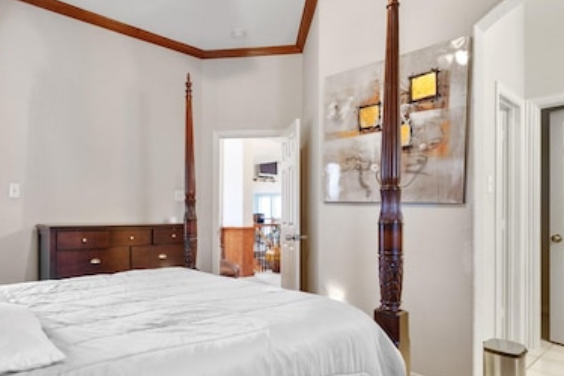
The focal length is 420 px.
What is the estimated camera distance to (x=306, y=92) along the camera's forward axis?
4451mm

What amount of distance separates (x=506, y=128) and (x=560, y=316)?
1713 mm

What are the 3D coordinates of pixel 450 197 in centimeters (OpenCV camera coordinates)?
(99, 7, 281)

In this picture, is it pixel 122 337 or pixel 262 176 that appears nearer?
pixel 122 337

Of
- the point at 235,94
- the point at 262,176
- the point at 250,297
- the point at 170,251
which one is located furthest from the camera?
the point at 262,176

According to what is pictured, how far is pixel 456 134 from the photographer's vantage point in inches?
111

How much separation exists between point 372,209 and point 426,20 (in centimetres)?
127

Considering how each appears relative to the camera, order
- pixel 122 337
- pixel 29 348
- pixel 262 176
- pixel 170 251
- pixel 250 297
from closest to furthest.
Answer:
pixel 29 348, pixel 122 337, pixel 250 297, pixel 170 251, pixel 262 176

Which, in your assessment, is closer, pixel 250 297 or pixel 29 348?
pixel 29 348

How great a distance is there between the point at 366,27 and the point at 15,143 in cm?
284

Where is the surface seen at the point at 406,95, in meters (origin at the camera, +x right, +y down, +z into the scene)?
(0.79, -0.59, 3.04)

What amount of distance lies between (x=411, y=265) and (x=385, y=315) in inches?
51.5

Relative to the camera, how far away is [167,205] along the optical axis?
4.17 metres

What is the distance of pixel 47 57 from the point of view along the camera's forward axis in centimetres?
337

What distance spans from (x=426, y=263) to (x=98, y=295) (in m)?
2.10

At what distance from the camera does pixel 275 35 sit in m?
4.43

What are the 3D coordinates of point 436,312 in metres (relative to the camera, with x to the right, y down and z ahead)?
(0.96, 0.80, 2.85)

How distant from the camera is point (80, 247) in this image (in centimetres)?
303

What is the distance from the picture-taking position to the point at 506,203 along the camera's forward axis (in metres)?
3.70

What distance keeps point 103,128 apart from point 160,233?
1120 mm

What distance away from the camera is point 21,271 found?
306cm

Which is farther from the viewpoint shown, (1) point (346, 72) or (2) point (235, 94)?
(2) point (235, 94)

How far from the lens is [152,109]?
163 inches
